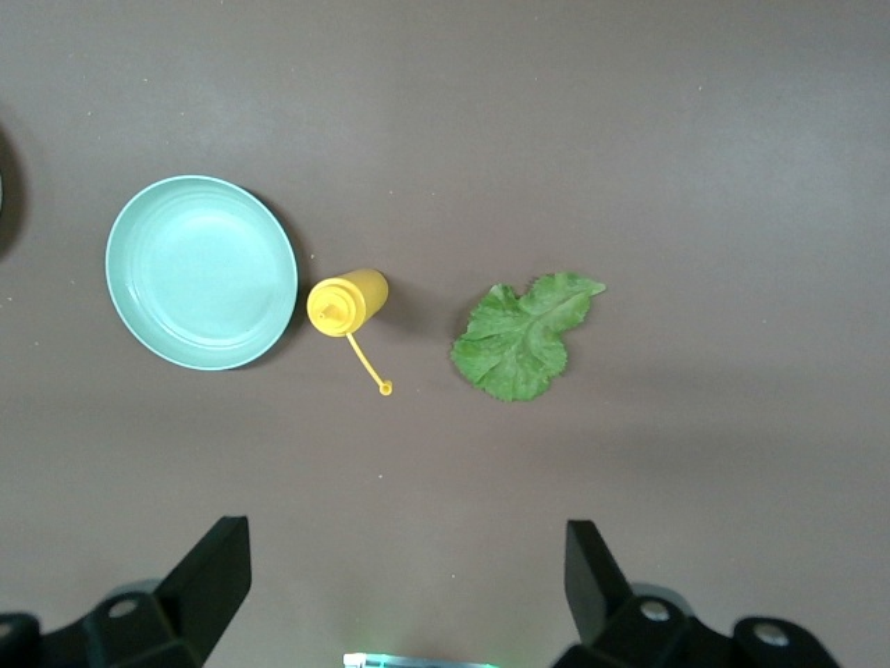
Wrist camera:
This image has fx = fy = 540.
how far forward must the claw go to be level with the green lettuce leaf
Measure in inches. No need to be exact.
Answer: 16 inches.
tool tip to the yellow squeeze bottle, distance please
Measure in inches. No need to be exact.
Answer: 11 inches.
Relative to where the hand is now, is the green lettuce leaf left or right?
Answer: Right.
